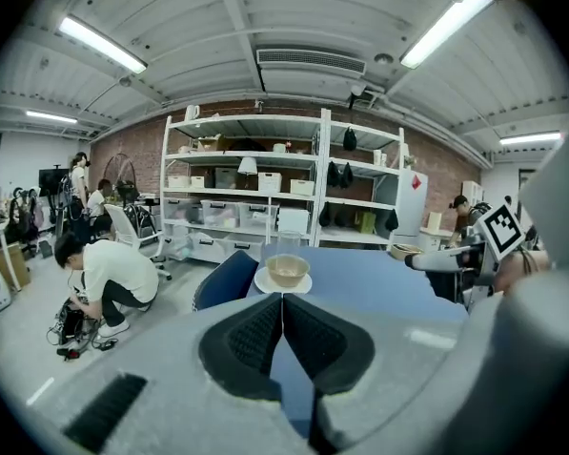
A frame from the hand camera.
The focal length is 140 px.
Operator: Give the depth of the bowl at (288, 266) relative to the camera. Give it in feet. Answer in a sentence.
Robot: It's about 1.2 feet away.
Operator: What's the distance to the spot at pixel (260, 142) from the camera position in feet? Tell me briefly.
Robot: Roughly 6.4 feet.
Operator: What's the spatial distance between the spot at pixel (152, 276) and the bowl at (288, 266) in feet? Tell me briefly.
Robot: 3.9 feet or so.
